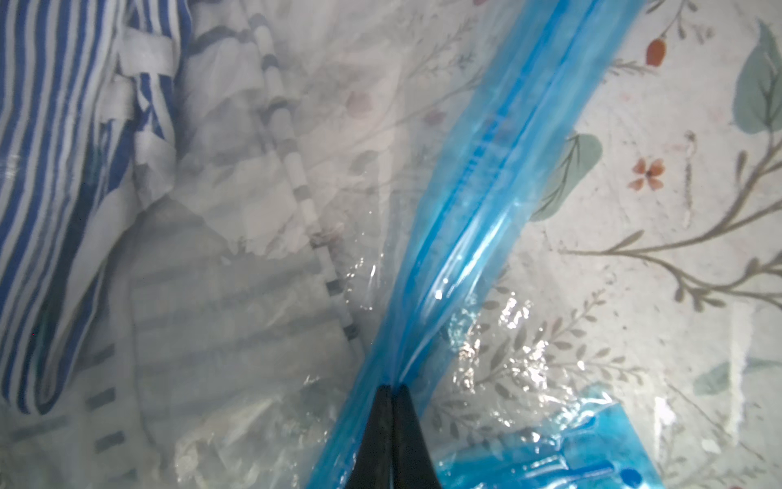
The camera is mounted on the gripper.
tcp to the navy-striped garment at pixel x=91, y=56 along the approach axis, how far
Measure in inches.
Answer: Approx. 3.3 inches.
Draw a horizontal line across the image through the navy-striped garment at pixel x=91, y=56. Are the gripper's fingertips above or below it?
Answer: Below.
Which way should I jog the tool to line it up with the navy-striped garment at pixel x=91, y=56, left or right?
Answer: Left.
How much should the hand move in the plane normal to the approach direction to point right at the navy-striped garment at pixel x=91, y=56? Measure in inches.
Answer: 5.4 inches left / 4.1 inches up.
